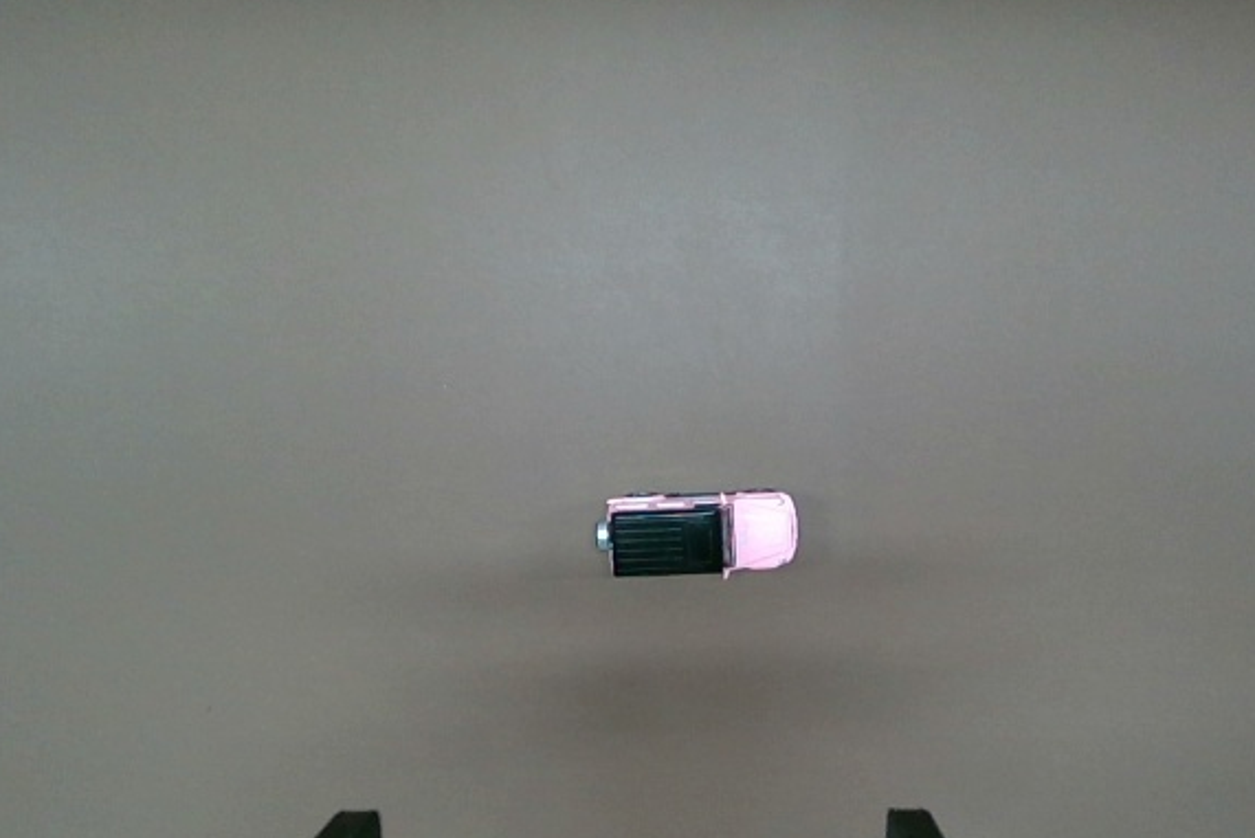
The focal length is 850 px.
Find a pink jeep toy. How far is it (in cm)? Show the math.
Location: (651, 533)
Endpoints: (596, 538), (796, 531)
Span in pixels = sqrt((796 - 596)**2 + (538 - 531)**2) = 200 px
Actual span ~ 13.0 cm
Depth = focal length * actual span / span in pixels = 850 * 13.0 / 200 = 55.2 cm
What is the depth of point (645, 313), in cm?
56.7
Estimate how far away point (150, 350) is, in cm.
57.5
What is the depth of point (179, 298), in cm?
56.9
